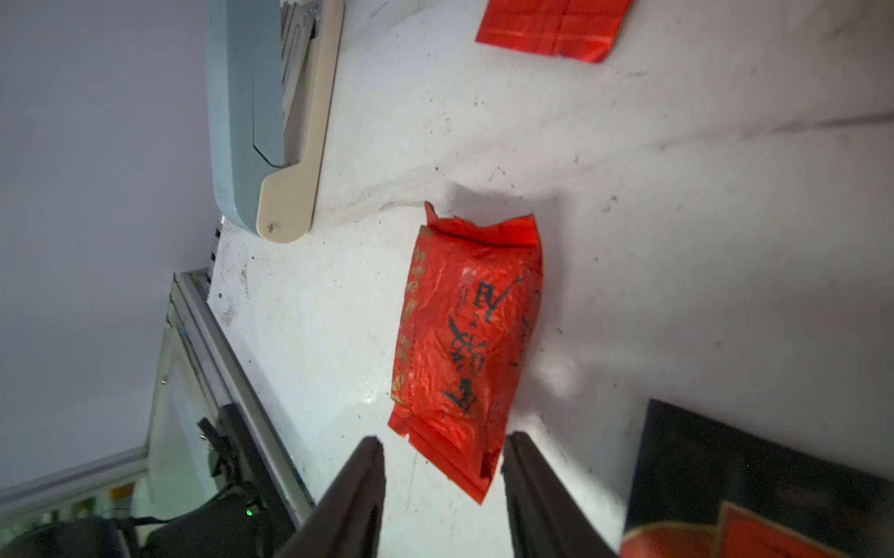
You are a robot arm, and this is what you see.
please estimate depth for the red pouch near (471, 338)
Roughly is fine.
11 cm
Let me know the length of the red pouch near (471, 338). Roughly is fine.
9 cm
For a two-finger grasp, how wide is the red pouch near (471, 338)? Roughly is fine.
5 cm
